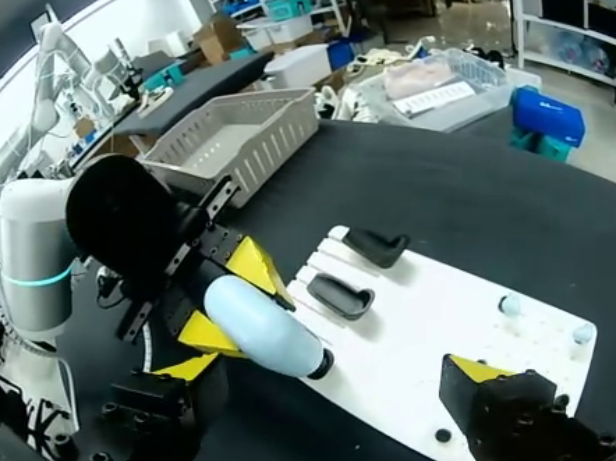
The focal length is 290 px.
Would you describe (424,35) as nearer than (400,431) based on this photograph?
No

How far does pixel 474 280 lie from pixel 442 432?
0.452 feet

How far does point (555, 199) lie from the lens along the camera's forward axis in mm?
255

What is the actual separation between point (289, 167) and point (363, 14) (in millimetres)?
3597

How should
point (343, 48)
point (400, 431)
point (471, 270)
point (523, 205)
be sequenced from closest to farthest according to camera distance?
point (400, 431) < point (471, 270) < point (523, 205) < point (343, 48)

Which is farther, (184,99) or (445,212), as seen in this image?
(184,99)

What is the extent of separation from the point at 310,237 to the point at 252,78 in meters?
1.264

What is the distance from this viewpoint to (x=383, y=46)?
309.6 cm

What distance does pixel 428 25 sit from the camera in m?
3.414

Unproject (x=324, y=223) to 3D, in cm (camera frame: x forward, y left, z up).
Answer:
(35.6, -1.9, 0.8)

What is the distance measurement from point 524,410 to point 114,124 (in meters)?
3.252

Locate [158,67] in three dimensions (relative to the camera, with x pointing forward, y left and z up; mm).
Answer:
(3339, 2175, 2343)

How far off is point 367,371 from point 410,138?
13.36 inches

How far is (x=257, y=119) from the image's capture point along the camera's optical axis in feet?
2.011

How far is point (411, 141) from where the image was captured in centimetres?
40.6

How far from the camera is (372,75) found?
3.318 feet

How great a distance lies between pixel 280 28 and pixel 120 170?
8.996 feet

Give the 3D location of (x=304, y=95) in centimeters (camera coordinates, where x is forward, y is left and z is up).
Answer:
(45.3, 0.9, 22.5)

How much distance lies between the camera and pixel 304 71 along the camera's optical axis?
1.580 m

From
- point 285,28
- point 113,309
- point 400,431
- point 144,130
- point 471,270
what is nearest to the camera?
point 400,431

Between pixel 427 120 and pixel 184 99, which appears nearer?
pixel 427 120

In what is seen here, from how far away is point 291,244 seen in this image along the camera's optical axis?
1.157 feet

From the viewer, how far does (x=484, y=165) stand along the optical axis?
1.077 ft
